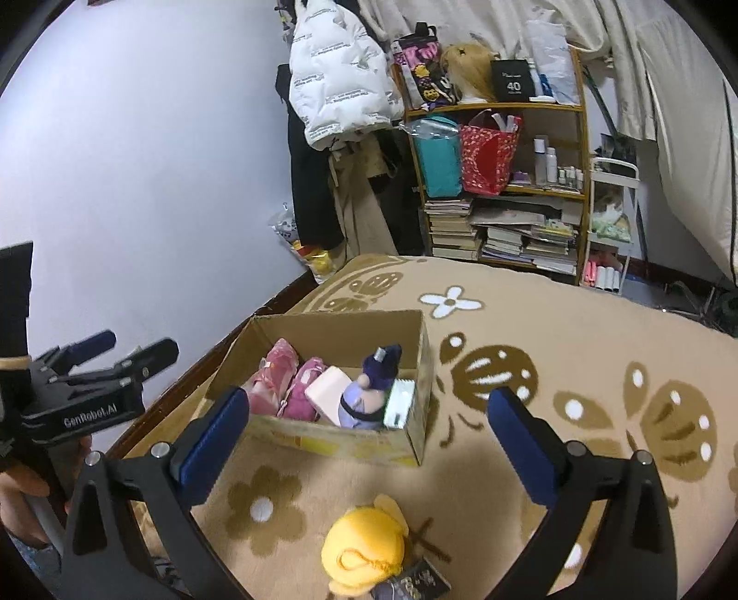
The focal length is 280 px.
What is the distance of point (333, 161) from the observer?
1021mm

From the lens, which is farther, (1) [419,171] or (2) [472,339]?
(1) [419,171]

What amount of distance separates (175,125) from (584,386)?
4.723 ft

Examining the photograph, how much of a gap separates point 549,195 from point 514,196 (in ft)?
0.474

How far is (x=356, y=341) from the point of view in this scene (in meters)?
0.368

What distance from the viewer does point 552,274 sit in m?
1.021

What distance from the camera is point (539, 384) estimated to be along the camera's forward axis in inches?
12.20

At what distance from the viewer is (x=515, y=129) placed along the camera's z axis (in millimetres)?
716

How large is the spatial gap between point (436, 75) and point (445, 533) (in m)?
1.245

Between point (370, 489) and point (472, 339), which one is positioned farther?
point (472, 339)

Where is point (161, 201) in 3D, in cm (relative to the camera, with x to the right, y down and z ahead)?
(-81.6, -41.3, 84.6)

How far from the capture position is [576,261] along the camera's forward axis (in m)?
0.916

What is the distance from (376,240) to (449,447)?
1064 millimetres

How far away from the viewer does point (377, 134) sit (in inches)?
41.89

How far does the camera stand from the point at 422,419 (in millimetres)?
280

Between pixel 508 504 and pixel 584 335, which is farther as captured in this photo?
pixel 584 335

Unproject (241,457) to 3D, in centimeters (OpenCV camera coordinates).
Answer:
(-17.8, 21.2, 33.0)

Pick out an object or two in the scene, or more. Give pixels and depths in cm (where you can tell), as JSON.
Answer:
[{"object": "cardboard box", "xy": [422, 365], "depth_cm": 27.5}, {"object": "pale pink roll", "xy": [328, 395], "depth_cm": 30.8}, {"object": "dark booklet", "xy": [413, 582]}, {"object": "yellow plush", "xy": [367, 547], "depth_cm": 18.6}, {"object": "purple gnome doll", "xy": [374, 383], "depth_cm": 26.2}]
